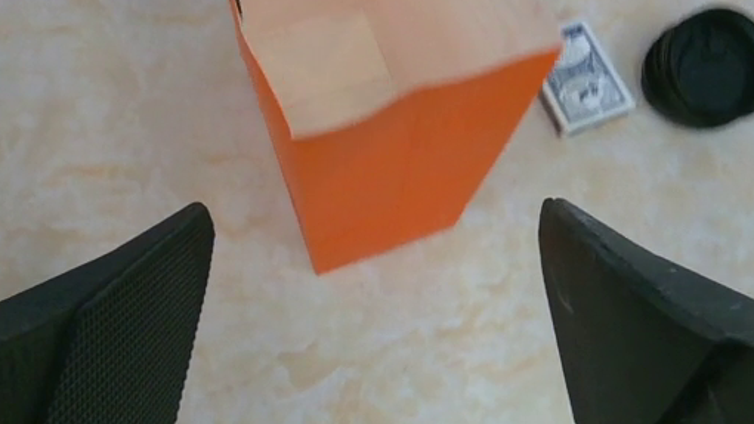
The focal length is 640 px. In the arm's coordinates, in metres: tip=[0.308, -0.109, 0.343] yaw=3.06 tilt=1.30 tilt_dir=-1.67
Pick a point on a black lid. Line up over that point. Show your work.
Black lid: at (711, 68)
Spot straight below the gripper: (347, 354)
Error right in the image ~ 0.283 m
Error up in the image ~ 0.213 m
Image right, in the arm's axes = (cos(yaw), sin(yaw)) = (cos(3.06), sin(3.06)) = (-0.997, 0.082)
Image up, in the arm's axes = (-sin(yaw), cos(yaw)) = (-0.082, -0.997)
Move = error right * image right + error up * image up = 0.283 * (-0.997, 0.082) + 0.213 * (-0.082, -0.997) = (-0.300, -0.189) m
Target = tip + move = (0.308, -0.109) + (-0.300, -0.189) = (0.008, -0.298) m
Length of the move = sqrt((-0.300)**2 + (-0.189)**2) = 0.355 m
Lined up before the move (within 0.02 m)? 0.355 >= 0.02, so no
